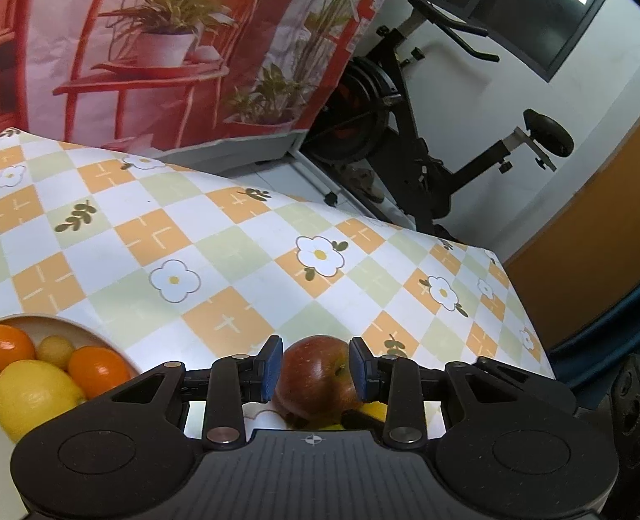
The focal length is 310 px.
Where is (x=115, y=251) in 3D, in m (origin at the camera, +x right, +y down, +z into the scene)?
(-0.160, -0.008, 0.205)

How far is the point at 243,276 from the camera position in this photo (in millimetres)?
249

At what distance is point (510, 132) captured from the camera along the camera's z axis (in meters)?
0.99

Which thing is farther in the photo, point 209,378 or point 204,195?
point 204,195

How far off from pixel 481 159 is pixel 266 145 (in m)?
0.74

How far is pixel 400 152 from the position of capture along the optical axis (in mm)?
1080

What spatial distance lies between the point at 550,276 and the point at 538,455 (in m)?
0.83

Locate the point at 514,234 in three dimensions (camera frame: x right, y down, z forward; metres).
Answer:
(0.823, -0.114, 1.128)

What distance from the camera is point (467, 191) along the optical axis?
3.996 ft

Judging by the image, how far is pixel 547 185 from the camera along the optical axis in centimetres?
99.2

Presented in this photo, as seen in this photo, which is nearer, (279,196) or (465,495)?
(465,495)

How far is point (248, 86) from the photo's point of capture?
0.73 meters

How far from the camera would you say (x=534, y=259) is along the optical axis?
26.37 inches

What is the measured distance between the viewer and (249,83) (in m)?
0.72

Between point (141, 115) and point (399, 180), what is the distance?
91.9 cm

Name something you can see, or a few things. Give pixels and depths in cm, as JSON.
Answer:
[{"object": "checked tablecloth", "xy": [221, 255], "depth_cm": 25.2}]

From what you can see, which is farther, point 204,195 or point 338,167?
point 338,167

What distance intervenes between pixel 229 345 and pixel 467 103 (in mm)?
1282
